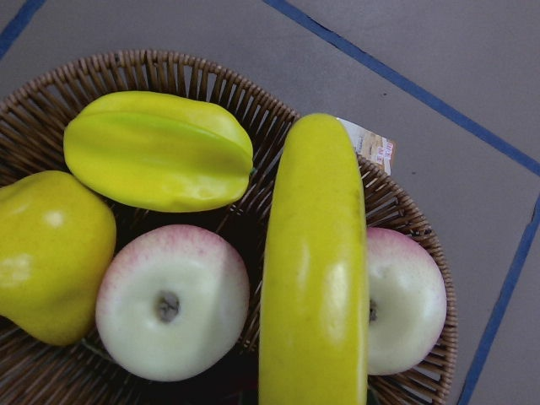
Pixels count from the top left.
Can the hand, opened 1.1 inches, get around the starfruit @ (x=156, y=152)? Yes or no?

no

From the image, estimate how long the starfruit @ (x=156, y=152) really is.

about 10.3 centimeters

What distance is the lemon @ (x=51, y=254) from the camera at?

about 18.2 centimeters

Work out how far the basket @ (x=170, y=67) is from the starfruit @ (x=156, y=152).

about 6.2 centimeters

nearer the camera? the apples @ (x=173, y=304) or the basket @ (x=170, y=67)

the apples

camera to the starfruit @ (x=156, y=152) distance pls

about 20.4 centimeters

